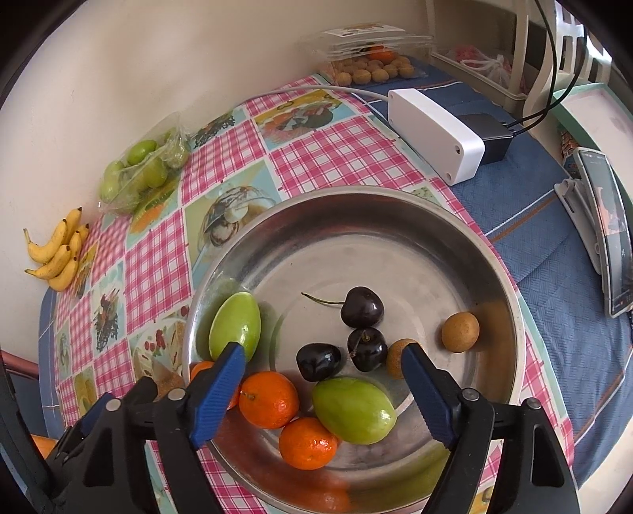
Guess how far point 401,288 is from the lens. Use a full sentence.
Seen from the camera, point 401,288 lies at a depth of 17.0 centimetres.
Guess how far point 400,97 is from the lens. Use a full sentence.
Seen from the camera, point 400,97 lies at a depth of 18.4 centimetres.
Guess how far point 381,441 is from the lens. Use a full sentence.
Seen from the camera, point 381,441 lies at a depth of 13.8 centimetres.
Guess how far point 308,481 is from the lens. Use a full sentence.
Seen from the camera, point 308,481 lies at a depth of 12.8 centimetres.
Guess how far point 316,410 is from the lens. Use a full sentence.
Seen from the camera, point 316,410 lies at a depth of 13.6 centimetres.
